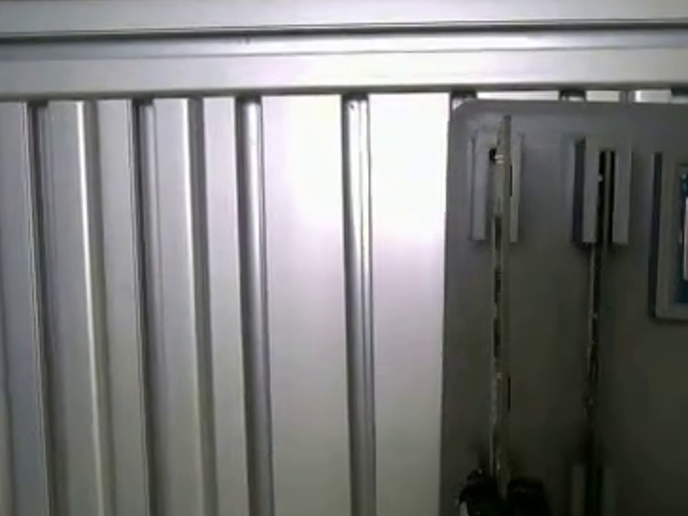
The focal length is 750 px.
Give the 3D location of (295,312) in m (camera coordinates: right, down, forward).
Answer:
(-0.017, 0.020, 0.280)

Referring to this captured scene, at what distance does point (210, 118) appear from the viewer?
0.928 ft

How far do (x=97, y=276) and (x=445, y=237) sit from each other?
0.131m

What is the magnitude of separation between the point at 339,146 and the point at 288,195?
0.085ft

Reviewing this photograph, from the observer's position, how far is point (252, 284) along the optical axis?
28.4 cm

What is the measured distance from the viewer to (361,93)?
10.87 inches

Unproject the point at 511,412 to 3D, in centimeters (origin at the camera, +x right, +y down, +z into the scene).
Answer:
(6.0, 5.6, 26.1)

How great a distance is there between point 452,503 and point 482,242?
0.097 meters

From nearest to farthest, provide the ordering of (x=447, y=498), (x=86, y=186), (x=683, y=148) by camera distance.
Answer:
(x=683, y=148)
(x=447, y=498)
(x=86, y=186)

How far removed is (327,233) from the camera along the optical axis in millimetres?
278

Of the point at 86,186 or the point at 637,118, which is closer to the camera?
the point at 637,118

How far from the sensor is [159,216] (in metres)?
0.288

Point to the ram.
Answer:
[498,310]

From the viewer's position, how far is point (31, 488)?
29.9 cm

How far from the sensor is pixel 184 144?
28.4 cm

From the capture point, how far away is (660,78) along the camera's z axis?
25.7 centimetres

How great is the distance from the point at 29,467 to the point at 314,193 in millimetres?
153

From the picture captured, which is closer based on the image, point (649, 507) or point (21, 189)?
point (649, 507)
